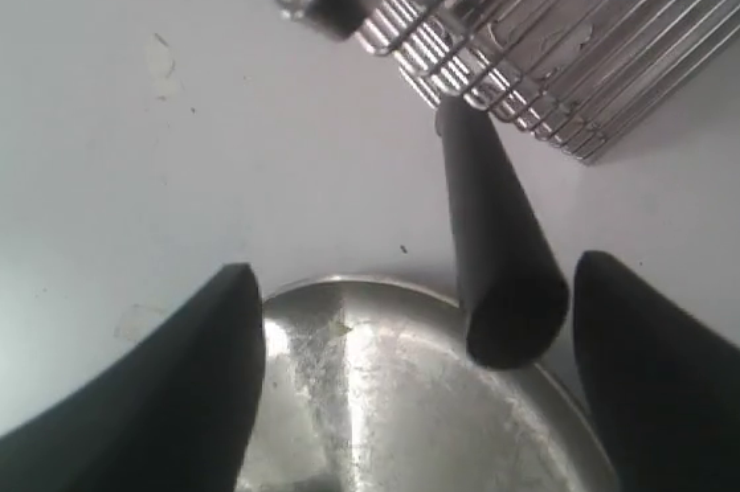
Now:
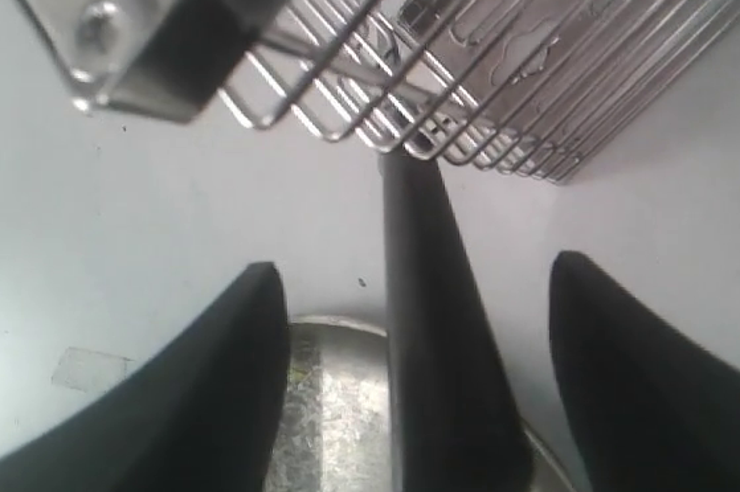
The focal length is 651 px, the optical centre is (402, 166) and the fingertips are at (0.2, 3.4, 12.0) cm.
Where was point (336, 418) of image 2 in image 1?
[376, 368]
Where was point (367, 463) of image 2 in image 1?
[403, 408]
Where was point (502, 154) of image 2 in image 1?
[540, 119]
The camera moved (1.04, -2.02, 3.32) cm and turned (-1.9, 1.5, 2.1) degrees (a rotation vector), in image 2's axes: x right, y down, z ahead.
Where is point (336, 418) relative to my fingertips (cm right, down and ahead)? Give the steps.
Same point in image 1: (376, 368)
Lens distortion: small
Corrected for the turn = (376, 368) rotated by (1.9, -1.5, -2.1) degrees = (366, 346)
Shift in y = 346 - 418 = -72 px
Pixels from centre = 346 - 166 = 180 px
Depth = (focal length * move down - pixels from centre * move ahead) / shift = (651 * (-2.02) - 180 * 3.32) / (-72) = (-1315.02 - 597.6) / (-72) = -1912.62 / (-72) = 26.6 cm
Right of the camera = (x - centre x) * depth / focal length = (336 - 402) * 26.6 / 651 = -2.7 cm
Down from the camera = (y - centre y) * depth / focal length = (418 - 166) * 26.6 / 651 = 10.3 cm
From the fingertips = (right, down, depth) - fingertips = (-2.7, 10.3, 26.6) - (0.2, 3.4, 12.0) = (-2.9, 6.9, 14.6) cm
If I closed now, would that point be between the fingertips? no
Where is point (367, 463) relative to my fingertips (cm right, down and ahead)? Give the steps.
Same point in image 1: (403, 408)
Lens distortion: small
Corrected for the turn = (403, 408) rotated by (1.9, -1.5, -2.1) degrees = (394, 384)
Shift in y = 384 - 463 = -79 px
Pixels from centre = 384 - 166 = 218 px
Depth = (focal length * move down - pixels from centre * move ahead) / shift = (651 * (-2.02) - 218 * 3.32) / (-79) = (-1315.02 - 723.76) / (-79) = -2038.78 / (-79) = 25.8 cm
Right of the camera = (x - centre x) * depth / focal length = (367 - 402) * 25.8 / 651 = -1.4 cm
Down from the camera = (y - centre y) * depth / focal length = (463 - 166) * 25.8 / 651 = 11.8 cm
From the fingertips = (right, down, depth) - fingertips = (-1.4, 11.8, 25.8) - (0.2, 3.4, 12.0) = (-1.6, 8.4, 13.8) cm
If I closed now, would that point be between the fingertips? no
